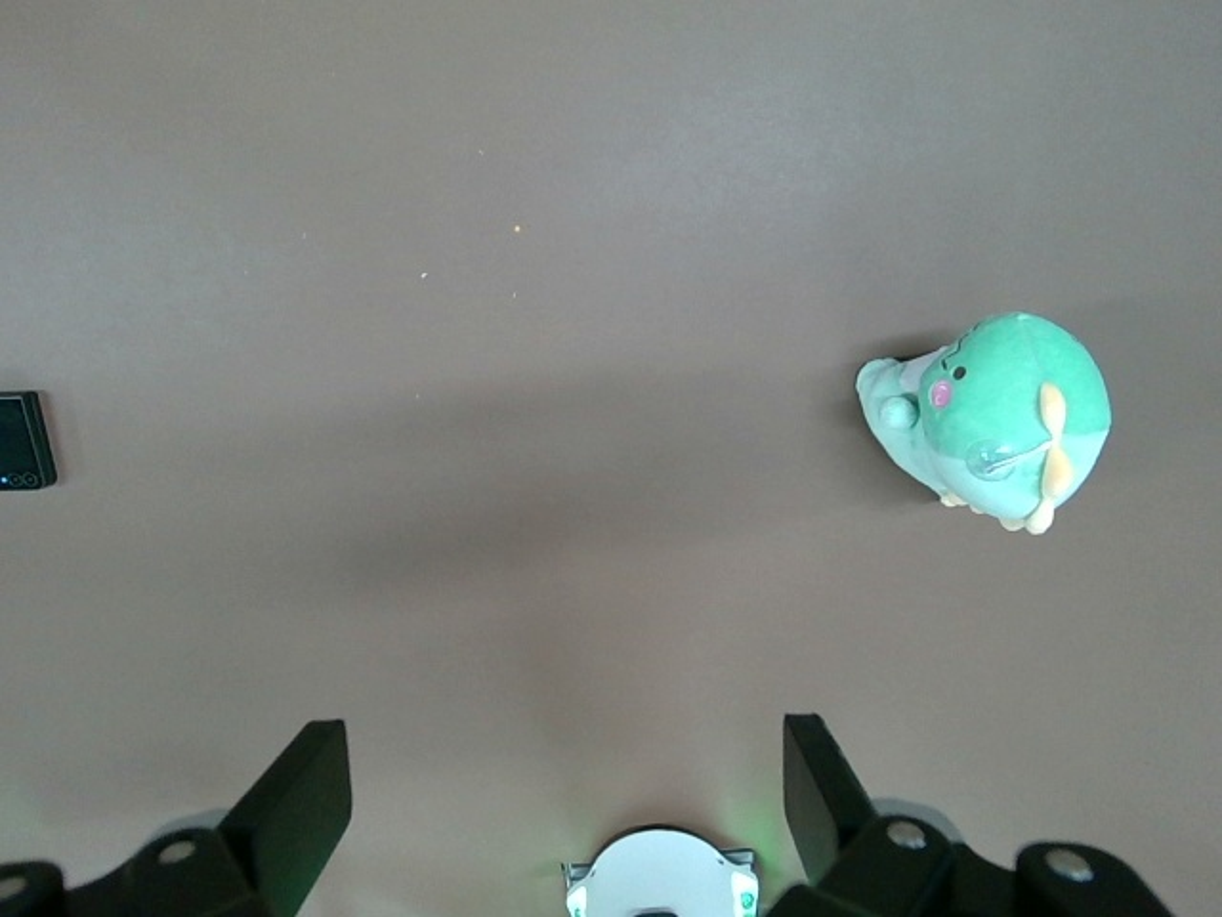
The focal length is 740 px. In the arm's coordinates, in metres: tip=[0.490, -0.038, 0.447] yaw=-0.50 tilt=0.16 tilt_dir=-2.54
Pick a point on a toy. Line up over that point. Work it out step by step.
Toy: at (995, 419)
Spot straight below the gripper: (635, 395)
Error right in the picture ≈ 0.210 m
Error up in the picture ≈ 0.016 m (as if seen from straight overhead; perspective puts the point's pixel below the landing spot)
Picture right, in the arm's axes = (cos(yaw), sin(yaw)) = (cos(-0.50), sin(-0.50)) = (0.878, -0.479)
Picture up, in the arm's axes = (-sin(yaw), cos(yaw)) = (0.479, 0.878)
Move = error right * picture right + error up * picture up = 0.210 * (0.878, -0.479) + 0.016 * (0.479, 0.878) = (0.192, -0.087) m
Goal = tip + move = (0.490, -0.038) + (0.192, -0.087) = (0.682, -0.125) m
Distance to move = sqrt(0.192^2 + (-0.087)^2) = 0.211 m
Already lined up (within 0.02 m)? 0.211 >= 0.02, so no
